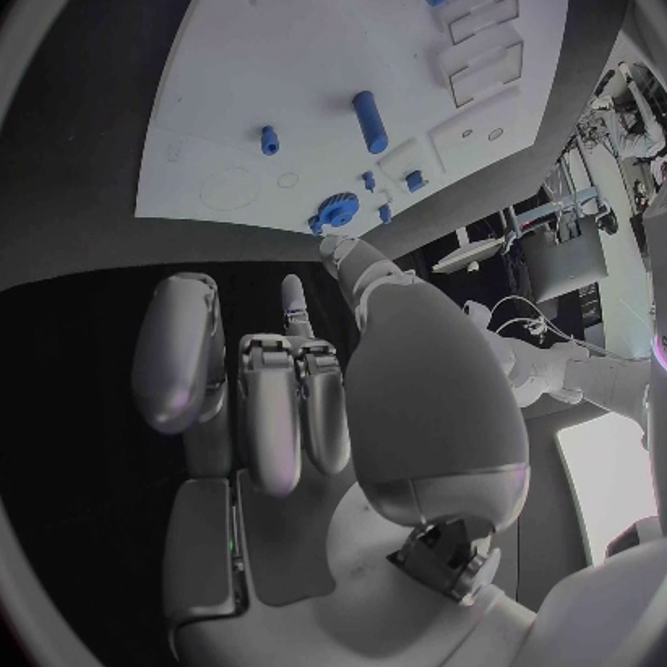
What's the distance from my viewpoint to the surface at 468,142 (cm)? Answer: It's roughly 19 centimeters from the lens.
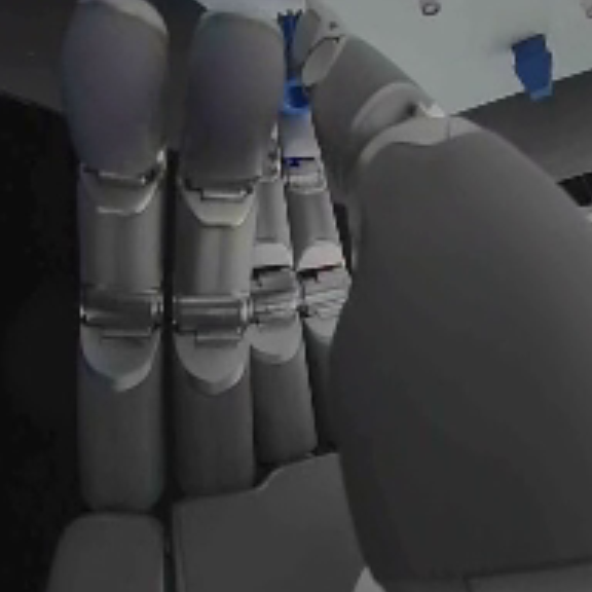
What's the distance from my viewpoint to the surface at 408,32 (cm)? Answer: It's roughly 16 centimeters from the lens.
